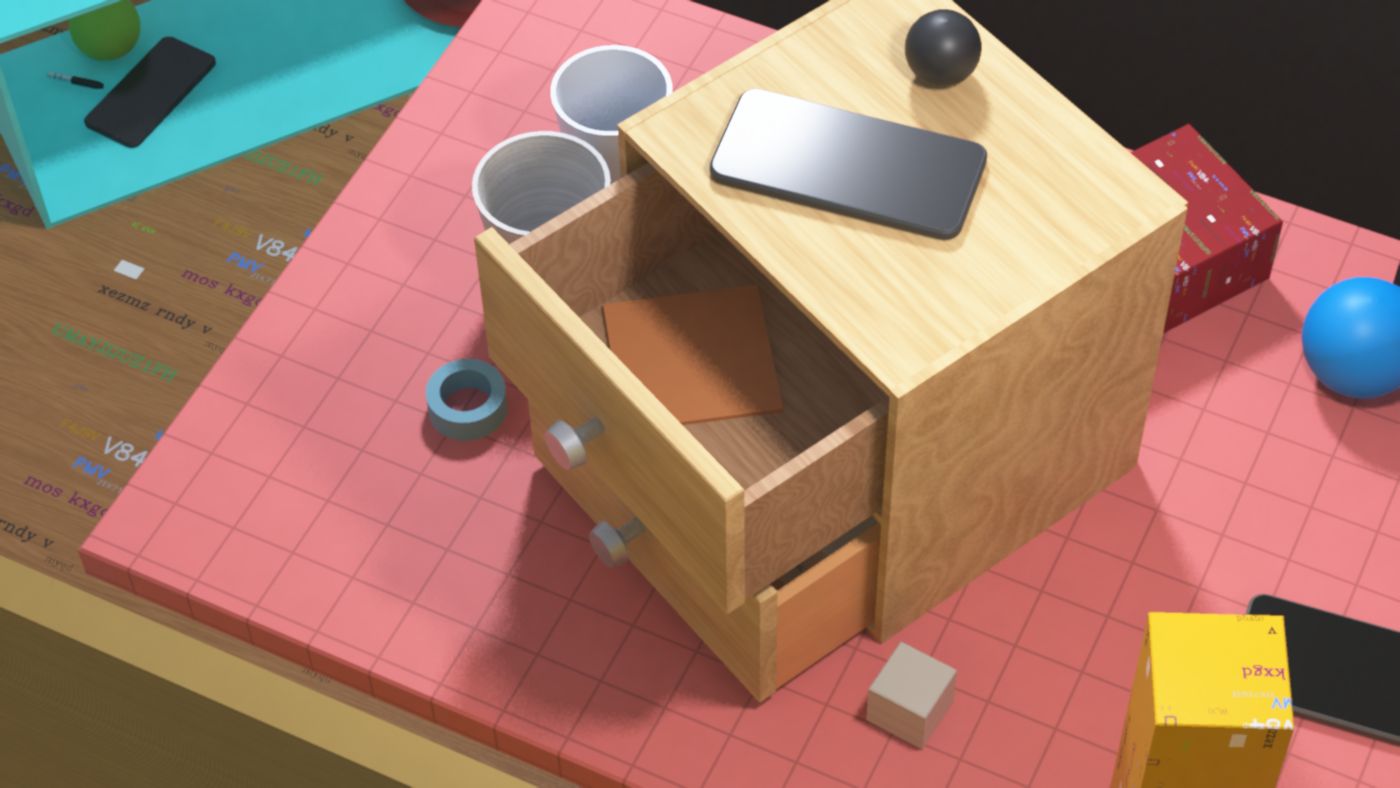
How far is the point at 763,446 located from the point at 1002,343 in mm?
162

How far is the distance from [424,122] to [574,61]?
0.156 meters

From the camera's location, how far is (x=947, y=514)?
1.527 m

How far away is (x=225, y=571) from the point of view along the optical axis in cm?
162.6

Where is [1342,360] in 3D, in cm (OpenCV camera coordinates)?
(38.7, -2.0, 164.1)

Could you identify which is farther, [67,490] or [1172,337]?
[67,490]

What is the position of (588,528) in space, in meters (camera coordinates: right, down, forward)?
(-0.067, 0.081, 1.640)

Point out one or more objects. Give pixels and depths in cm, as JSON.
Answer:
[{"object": "ball", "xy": [943, 47], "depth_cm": 148.8}]

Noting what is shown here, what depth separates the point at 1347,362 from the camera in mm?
1640

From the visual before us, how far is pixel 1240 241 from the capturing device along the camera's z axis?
5.543ft

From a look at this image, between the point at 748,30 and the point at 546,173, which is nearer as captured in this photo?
the point at 546,173

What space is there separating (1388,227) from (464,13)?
4.365 feet

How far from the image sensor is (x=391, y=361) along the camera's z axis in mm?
1717

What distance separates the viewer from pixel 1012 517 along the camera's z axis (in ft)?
5.214

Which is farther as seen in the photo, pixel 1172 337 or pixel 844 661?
pixel 1172 337

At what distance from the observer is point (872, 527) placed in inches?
59.94

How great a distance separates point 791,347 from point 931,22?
20.3 cm

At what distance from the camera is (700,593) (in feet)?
5.061
